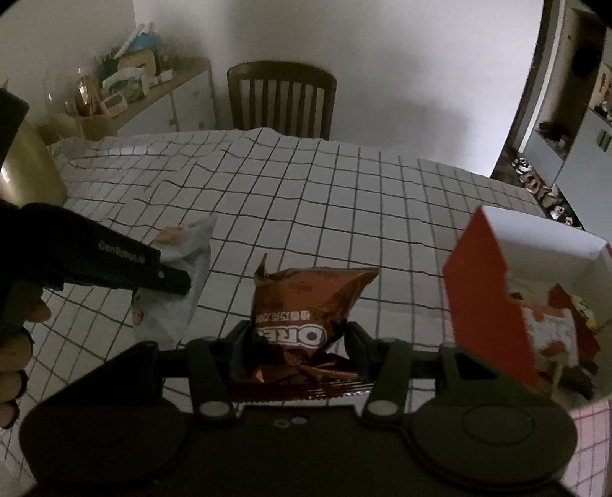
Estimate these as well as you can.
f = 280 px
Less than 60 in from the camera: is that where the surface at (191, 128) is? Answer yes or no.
Yes.
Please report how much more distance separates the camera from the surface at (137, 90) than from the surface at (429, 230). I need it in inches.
The surface at (137, 90) sits deeper in the scene than the surface at (429, 230), by 10.5 in.
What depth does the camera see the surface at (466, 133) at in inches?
The surface at (466, 133) lies at roughly 37.8 in from the camera.
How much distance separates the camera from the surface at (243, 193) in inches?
The distance from the camera to the surface at (243, 193) is 15.9 in.
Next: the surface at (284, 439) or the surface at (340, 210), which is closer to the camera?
Between the surface at (284, 439) and the surface at (340, 210), the one that comes first in depth is the surface at (284, 439).
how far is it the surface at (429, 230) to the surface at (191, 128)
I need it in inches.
The surface at (429, 230) and the surface at (191, 128) are 36.3 in apart.
